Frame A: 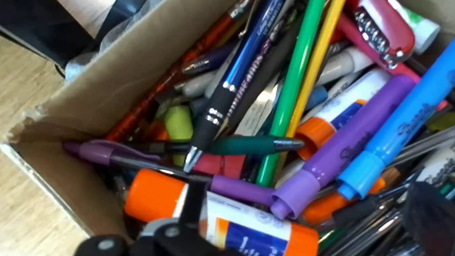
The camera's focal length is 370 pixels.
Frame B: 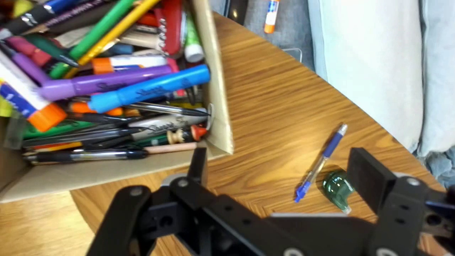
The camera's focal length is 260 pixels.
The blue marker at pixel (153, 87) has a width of 0.02 m.
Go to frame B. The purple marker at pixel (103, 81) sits 0.25 m from the camera.
